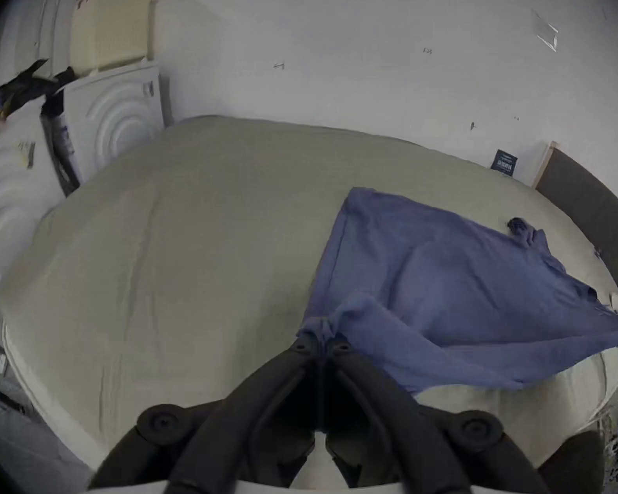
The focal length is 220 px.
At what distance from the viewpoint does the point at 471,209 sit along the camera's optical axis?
1.576 ft

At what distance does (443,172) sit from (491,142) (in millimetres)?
599

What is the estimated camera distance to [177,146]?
1.935 ft

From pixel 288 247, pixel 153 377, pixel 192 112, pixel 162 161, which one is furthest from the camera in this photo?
pixel 192 112

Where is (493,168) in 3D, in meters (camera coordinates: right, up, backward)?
(1.040, 0.446, -0.912)

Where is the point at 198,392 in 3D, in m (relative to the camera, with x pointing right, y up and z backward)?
(-0.110, -0.142, -0.171)

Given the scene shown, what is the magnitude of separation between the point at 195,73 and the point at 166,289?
3.750 ft

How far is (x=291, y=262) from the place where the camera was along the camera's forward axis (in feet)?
0.98

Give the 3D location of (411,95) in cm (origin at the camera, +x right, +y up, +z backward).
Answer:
(45.6, 68.8, -78.1)

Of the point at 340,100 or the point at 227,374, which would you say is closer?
the point at 227,374

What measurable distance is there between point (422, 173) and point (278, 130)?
0.55 m

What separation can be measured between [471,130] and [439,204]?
781 millimetres

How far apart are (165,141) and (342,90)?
0.76m

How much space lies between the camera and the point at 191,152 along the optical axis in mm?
560

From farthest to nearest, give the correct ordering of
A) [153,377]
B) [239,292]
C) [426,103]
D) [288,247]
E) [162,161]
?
[426,103] > [162,161] > [288,247] > [239,292] > [153,377]

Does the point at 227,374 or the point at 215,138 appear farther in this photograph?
the point at 215,138

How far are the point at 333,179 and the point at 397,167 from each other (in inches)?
10.19

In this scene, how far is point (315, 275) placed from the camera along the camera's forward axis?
0.28m

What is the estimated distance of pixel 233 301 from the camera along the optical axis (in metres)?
0.25

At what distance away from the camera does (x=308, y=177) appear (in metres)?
0.48

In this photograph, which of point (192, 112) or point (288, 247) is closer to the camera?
point (288, 247)

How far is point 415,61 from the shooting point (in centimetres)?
66.6

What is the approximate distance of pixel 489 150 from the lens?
859mm
